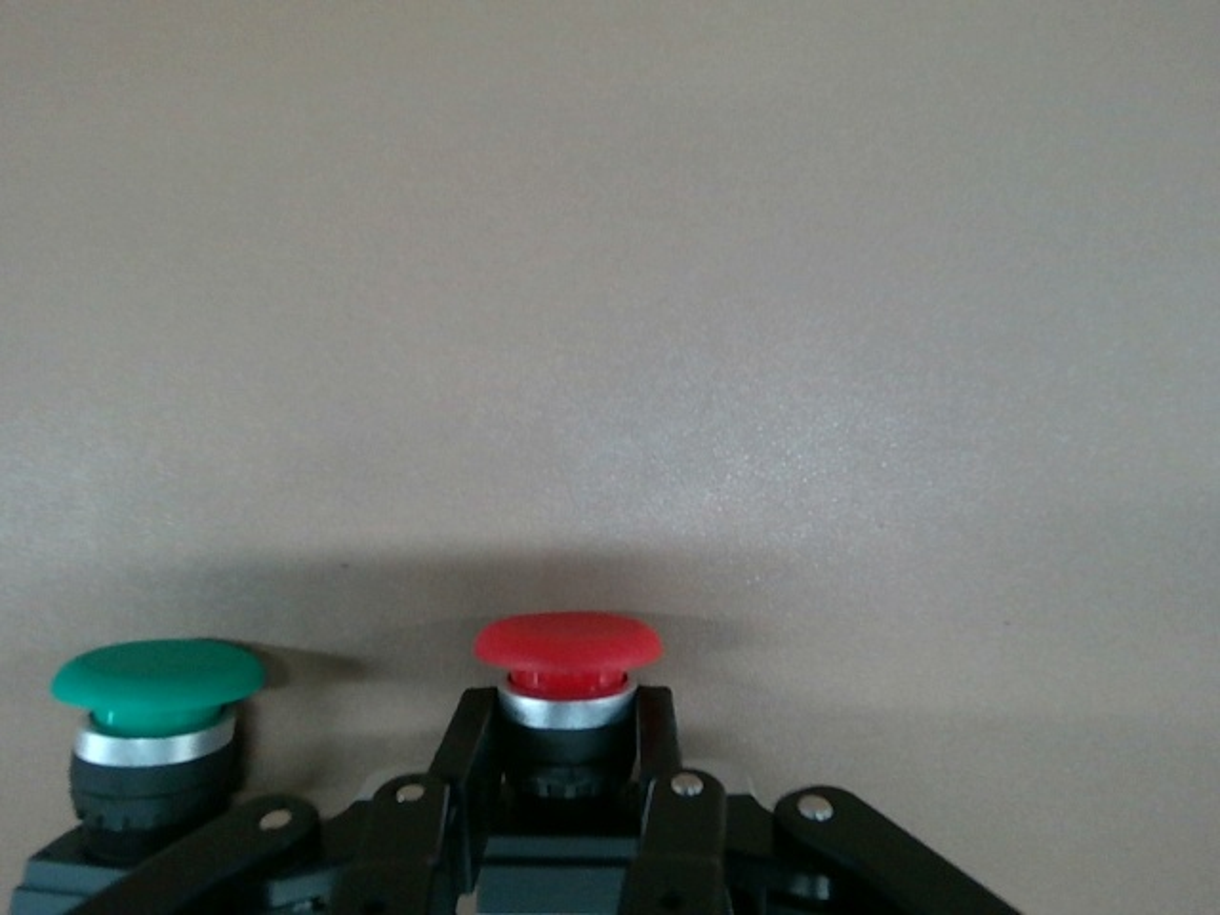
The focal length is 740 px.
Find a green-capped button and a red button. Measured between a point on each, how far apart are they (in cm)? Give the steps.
Green-capped button: at (162, 687), depth: about 15.2 cm
Red button: at (565, 656), depth: about 14.4 cm
Offset across the image: about 8.5 cm
Depth offset = 15.2 - 14.4 = 0.8 cm
Straight-line distance = sqrt(offset across the image^2 + depth offset^2) = sqrt(8.5^2 + 0.8^2) = 8.5 cm
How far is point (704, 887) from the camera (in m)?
0.09
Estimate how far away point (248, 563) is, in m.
0.18
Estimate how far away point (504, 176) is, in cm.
18.6
